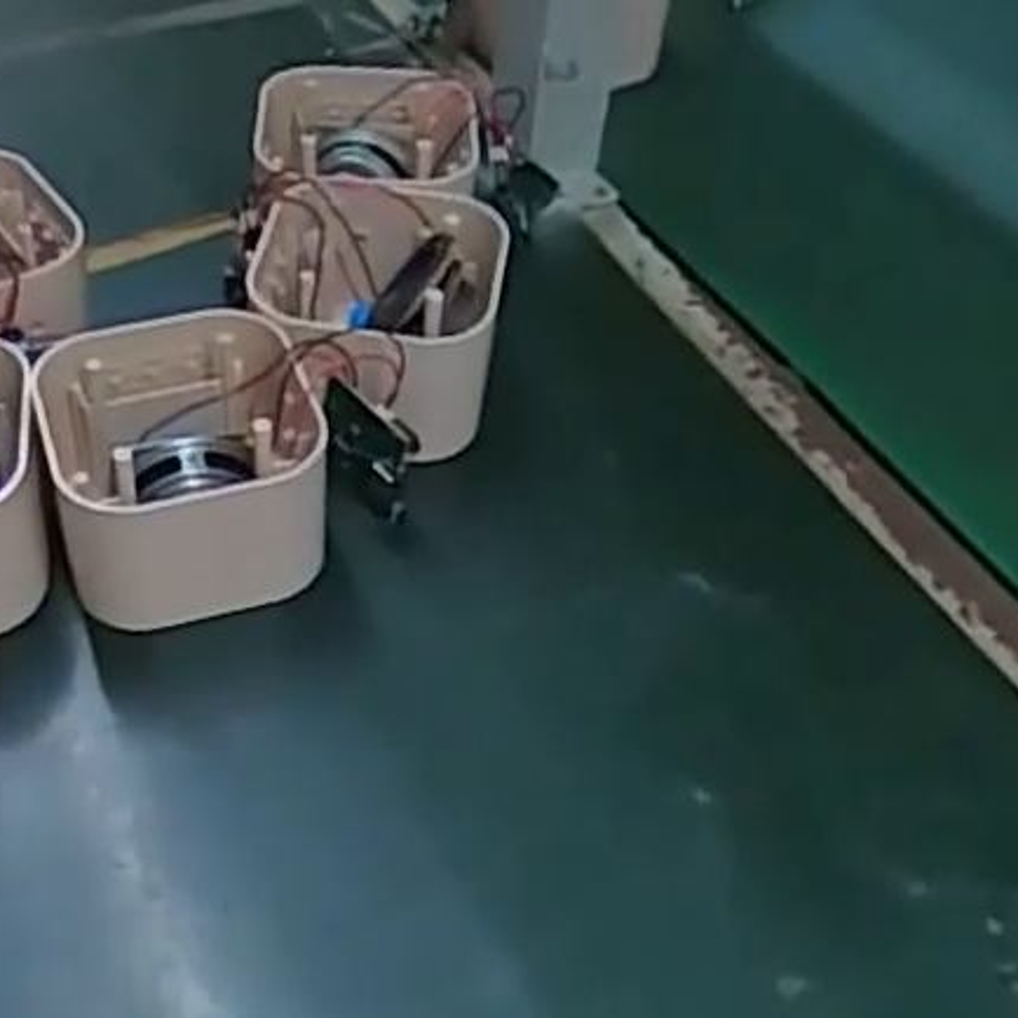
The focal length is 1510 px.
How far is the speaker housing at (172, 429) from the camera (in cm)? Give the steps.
Edges: (180, 314), (180, 626)
Physical size: about 10.5 cm
Size in the image = 626 - 314 = 312 px
Depth = focal length * physical size / size in the image = 1510 * 10.5 / 312 = 50.8 cm
